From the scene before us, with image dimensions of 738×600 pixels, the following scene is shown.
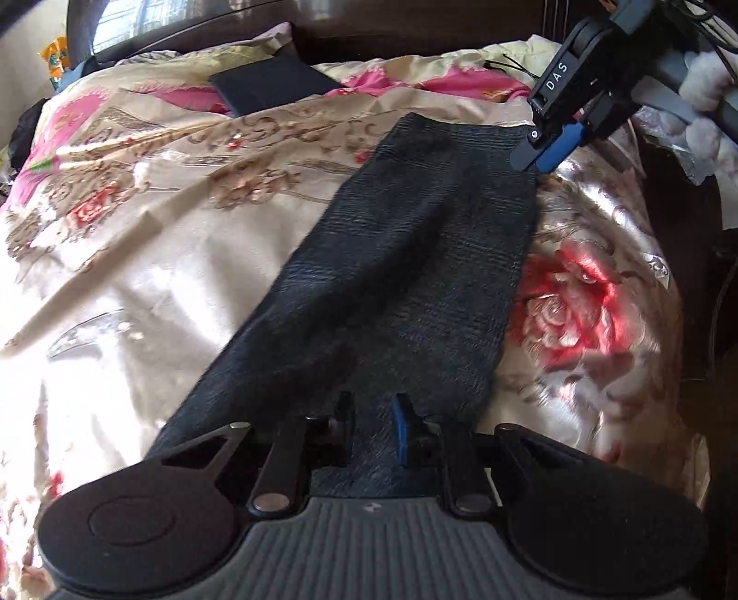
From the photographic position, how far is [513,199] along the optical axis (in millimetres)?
241

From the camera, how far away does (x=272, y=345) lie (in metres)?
0.198

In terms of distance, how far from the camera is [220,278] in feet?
0.787

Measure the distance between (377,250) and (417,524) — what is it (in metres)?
0.191

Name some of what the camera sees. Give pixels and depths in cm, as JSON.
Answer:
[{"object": "dark grey pants", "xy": [406, 276], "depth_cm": 21.5}, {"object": "dark headboard", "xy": [415, 27], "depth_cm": 47.0}, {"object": "floral bedspread", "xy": [161, 258], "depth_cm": 26.0}]

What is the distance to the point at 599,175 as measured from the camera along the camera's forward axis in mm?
246

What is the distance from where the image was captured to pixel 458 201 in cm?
24.4

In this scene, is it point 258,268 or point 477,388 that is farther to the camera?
point 258,268

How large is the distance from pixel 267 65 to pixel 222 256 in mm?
434

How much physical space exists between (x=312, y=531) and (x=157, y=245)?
1.015 ft

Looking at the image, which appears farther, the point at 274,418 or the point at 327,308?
the point at 327,308

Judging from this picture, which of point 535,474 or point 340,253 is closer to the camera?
point 535,474

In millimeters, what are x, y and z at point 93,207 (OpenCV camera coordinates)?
(-395, -155, 344)

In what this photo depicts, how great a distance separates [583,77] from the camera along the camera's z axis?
0.131 meters

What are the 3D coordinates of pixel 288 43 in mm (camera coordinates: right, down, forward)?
(-165, -536, 494)

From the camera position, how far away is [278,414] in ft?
0.569

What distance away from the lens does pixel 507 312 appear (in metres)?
0.198

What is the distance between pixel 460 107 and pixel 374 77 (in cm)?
15.1
